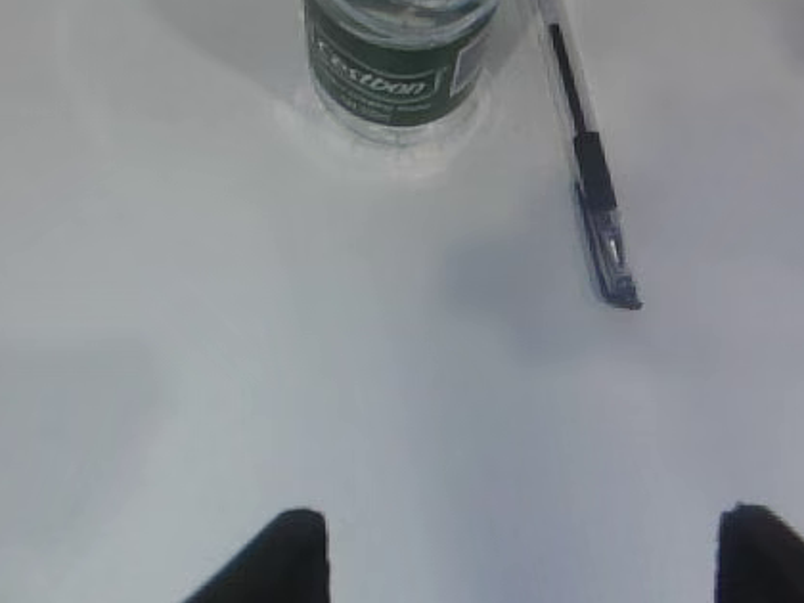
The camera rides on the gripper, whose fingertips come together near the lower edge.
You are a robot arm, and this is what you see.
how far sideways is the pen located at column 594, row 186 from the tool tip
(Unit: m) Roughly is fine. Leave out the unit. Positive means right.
0.03
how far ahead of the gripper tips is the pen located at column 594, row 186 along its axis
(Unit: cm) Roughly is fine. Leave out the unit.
24
